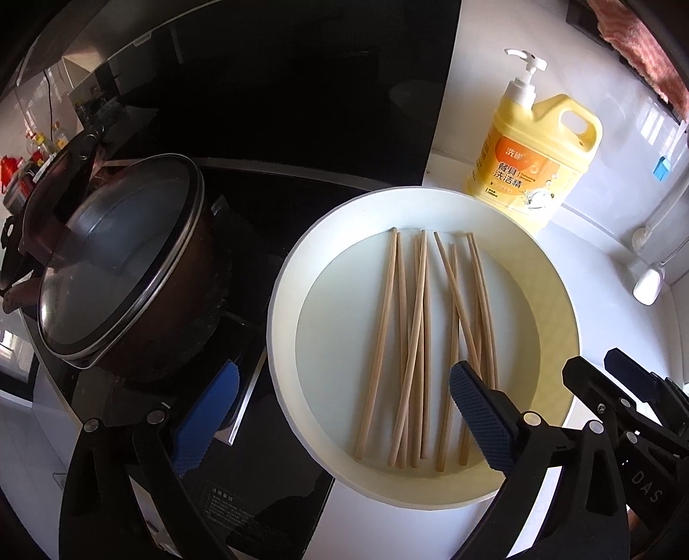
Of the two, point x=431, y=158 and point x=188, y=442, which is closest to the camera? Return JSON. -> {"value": "point x=188, y=442"}
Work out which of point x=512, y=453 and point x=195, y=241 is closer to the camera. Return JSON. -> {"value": "point x=512, y=453"}
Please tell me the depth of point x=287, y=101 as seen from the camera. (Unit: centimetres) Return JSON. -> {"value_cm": 27.5}
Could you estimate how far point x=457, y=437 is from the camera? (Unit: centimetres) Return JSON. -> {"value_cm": 19.4}
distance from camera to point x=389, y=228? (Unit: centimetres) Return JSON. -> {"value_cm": 29.0}
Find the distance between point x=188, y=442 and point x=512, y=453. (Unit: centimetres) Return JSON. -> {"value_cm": 9.9}
